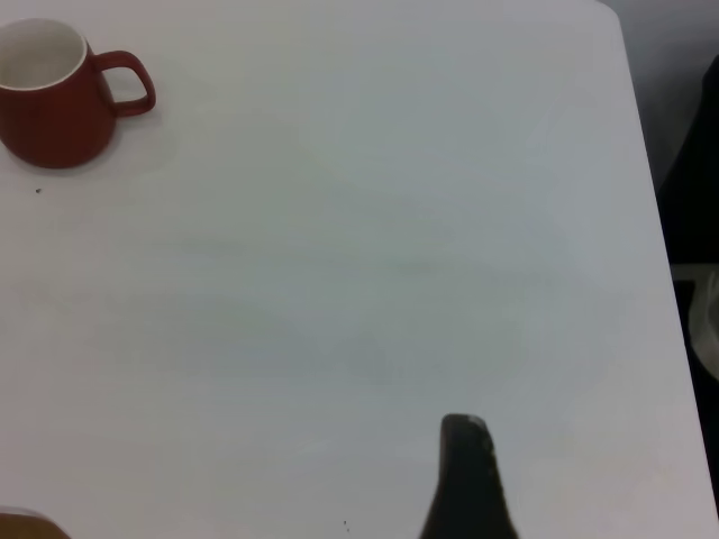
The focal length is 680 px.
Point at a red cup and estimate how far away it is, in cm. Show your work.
Position in the image: (61, 112)
Opposite edges: (78, 33), (78, 164)
Apparent size = 164 - 33 = 131 px
Actual size ≈ 10.0 cm
Depth = focal length · actual size / apparent size = 680 · 10.0 / 131 = 51.9 cm
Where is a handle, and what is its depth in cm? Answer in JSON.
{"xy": [118, 58], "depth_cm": 53.6}
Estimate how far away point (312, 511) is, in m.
0.44
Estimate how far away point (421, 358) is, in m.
0.50
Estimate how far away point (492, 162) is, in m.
0.59
